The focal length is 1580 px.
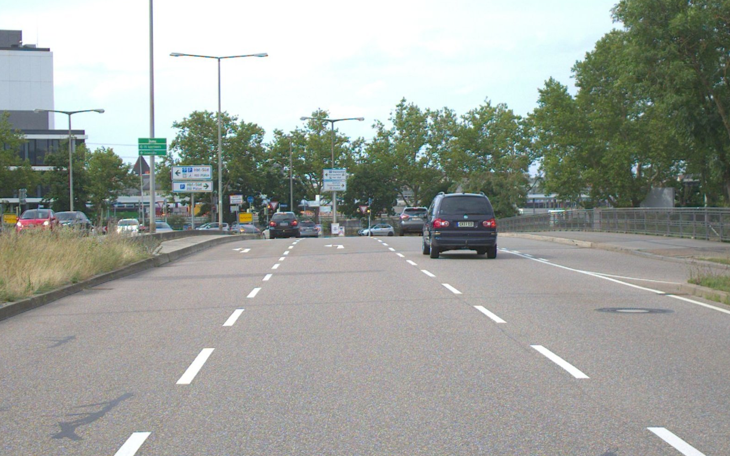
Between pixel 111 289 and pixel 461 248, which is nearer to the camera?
pixel 111 289

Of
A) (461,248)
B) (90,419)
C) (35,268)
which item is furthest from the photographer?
(461,248)

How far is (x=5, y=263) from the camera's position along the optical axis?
2693 centimetres

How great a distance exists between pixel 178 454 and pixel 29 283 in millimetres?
15123

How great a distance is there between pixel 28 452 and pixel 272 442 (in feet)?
4.99

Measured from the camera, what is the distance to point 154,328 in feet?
63.5

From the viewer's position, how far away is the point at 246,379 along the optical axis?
1355 centimetres

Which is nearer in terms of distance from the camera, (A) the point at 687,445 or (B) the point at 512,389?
(A) the point at 687,445

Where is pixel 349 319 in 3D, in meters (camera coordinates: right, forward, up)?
(-0.21, 20.29, -1.17)

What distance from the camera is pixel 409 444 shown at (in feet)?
32.6

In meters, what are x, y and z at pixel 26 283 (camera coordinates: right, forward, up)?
(-5.12, 23.86, -0.84)

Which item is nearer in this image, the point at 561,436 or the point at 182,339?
the point at 561,436

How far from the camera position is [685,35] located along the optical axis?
44.9 m

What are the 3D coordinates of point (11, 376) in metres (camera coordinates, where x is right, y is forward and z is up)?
(-3.19, 14.22, -1.33)

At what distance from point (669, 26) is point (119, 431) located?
124 ft

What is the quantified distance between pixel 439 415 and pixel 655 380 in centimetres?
287

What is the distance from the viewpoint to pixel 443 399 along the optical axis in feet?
39.8

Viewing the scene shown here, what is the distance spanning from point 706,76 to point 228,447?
119ft

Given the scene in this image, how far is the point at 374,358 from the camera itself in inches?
605

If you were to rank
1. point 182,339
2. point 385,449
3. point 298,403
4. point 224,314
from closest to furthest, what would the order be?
point 385,449 → point 298,403 → point 182,339 → point 224,314

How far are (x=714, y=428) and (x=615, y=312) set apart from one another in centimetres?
1089

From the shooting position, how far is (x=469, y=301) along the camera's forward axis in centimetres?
2353

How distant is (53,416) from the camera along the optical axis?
11.4 meters
